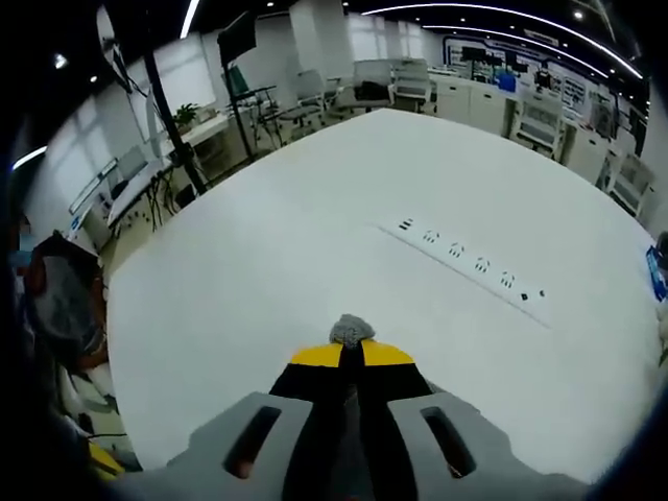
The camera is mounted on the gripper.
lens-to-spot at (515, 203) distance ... 0.333 m
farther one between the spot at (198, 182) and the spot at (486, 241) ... the spot at (198, 182)
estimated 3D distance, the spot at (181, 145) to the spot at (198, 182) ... 0.162 m
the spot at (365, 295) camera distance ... 0.261 m
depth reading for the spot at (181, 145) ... 0.530 m
